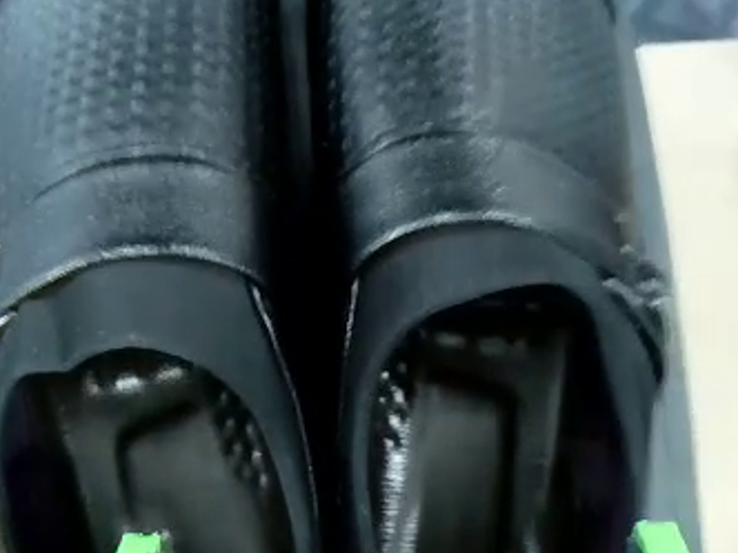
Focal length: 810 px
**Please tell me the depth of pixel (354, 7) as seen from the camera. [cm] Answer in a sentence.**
Pixel (354, 7) is at a depth of 17.6 centimeters.

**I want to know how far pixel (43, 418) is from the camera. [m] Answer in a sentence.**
The distance between the lens and pixel (43, 418) is 0.127 meters.

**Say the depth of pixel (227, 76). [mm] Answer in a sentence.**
From the viewpoint of this photo, pixel (227, 76) is 163 millimeters away.

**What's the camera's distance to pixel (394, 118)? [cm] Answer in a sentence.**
From the lens, pixel (394, 118) is about 16.0 centimeters away.

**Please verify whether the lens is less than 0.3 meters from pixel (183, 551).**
yes

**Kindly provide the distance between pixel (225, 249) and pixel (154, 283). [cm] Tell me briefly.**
Straight-line distance, pixel (225, 249) to pixel (154, 283): 1.5 centimeters.

